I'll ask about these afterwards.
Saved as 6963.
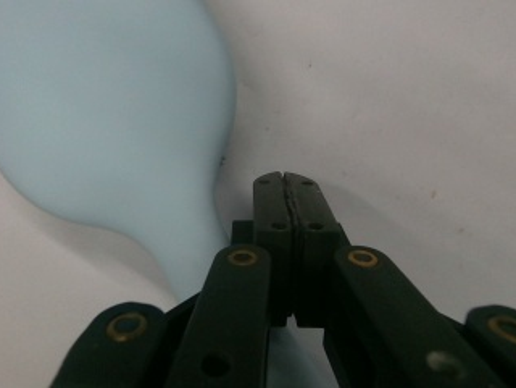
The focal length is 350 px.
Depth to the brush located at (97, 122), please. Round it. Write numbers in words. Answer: Ten centimetres.
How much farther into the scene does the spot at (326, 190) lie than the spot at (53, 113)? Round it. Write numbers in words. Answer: Two centimetres.
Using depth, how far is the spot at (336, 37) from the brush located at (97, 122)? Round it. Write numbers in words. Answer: Nine centimetres.
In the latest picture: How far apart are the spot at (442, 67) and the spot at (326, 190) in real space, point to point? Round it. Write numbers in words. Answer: Six centimetres.
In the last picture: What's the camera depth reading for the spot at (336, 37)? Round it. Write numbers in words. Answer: Thirteen centimetres.
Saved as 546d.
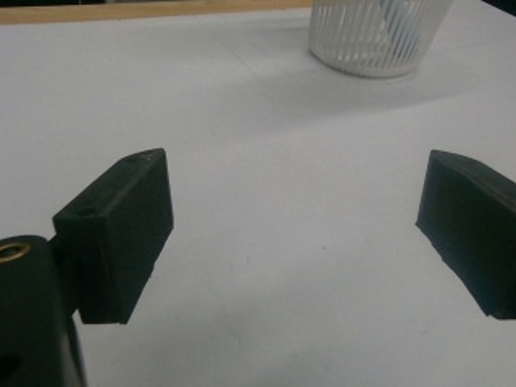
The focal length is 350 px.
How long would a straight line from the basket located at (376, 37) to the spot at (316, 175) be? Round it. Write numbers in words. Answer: Sixteen centimetres.
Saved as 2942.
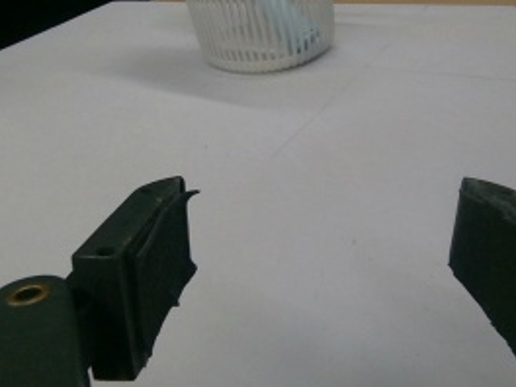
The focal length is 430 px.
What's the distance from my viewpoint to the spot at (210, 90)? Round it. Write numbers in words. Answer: Thirty-five centimetres.
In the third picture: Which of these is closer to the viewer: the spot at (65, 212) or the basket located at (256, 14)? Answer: The spot at (65, 212).
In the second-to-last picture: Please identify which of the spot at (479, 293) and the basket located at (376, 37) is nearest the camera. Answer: The spot at (479, 293).
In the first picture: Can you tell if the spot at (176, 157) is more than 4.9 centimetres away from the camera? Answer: Yes.
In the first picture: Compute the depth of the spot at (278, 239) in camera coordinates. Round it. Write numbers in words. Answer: Eight centimetres.
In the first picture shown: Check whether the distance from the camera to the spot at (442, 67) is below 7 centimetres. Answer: No.
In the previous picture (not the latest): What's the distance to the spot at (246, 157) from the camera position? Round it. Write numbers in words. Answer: Twenty-three centimetres.
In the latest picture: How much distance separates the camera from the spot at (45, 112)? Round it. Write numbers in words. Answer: Thirty-eight centimetres.
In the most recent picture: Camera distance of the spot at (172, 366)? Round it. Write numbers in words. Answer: Sixteen centimetres.
